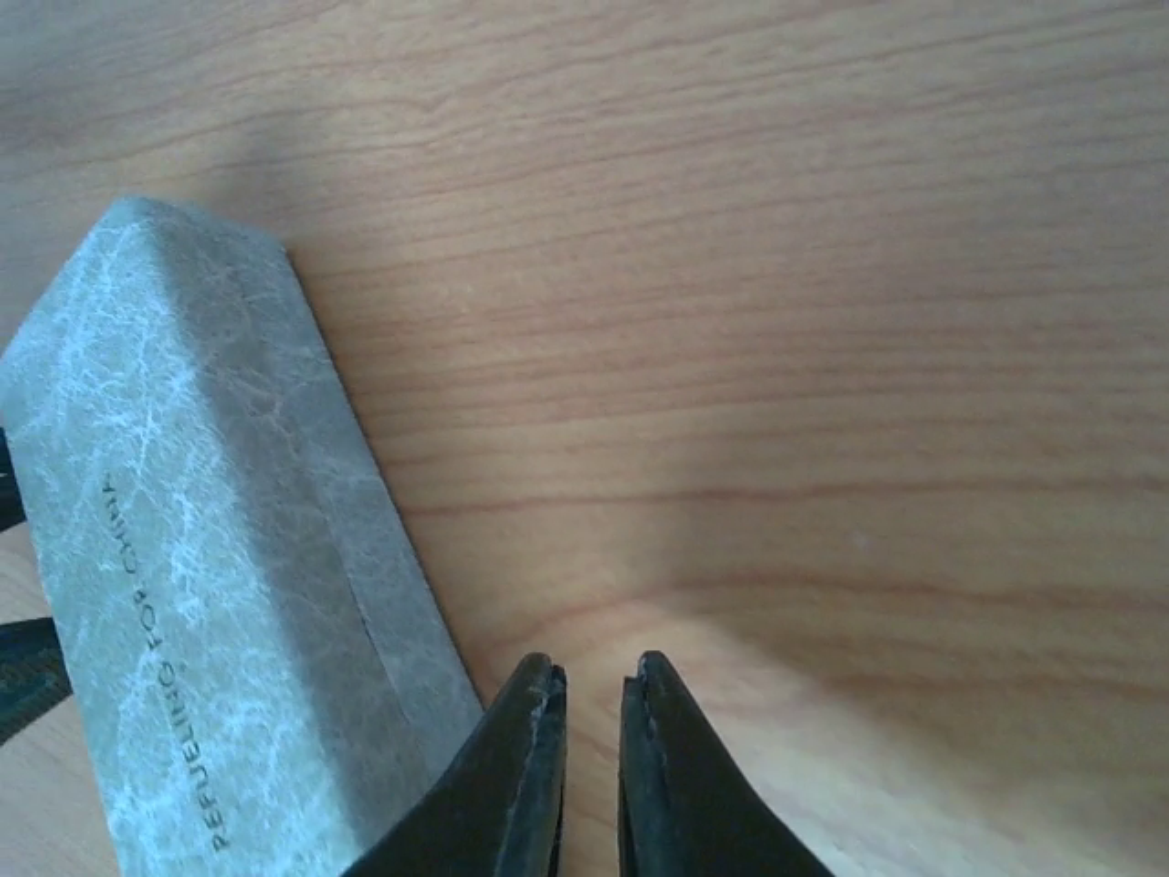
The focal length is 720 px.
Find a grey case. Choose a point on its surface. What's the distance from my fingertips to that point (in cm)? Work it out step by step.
Where the fingertips would meet: pixel (594, 678), depth ≈ 9.6 cm
Grey case: pixel (203, 605), depth ≈ 11.0 cm
Ahead = object depth - fingertip depth = 11.0 - 9.6 = 1.4 cm
Right of the fingertips ≈ -6.1 cm
Down from the fingertips ≈ -0.6 cm
Distance = sqrt(ahead^2 + right^2 + down^2) = sqrt(1.4^2 + (-6.1)^2 + (-0.6)^2) = 6.3 cm
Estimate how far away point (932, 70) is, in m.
0.089
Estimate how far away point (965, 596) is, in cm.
8.9
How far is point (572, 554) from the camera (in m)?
0.118
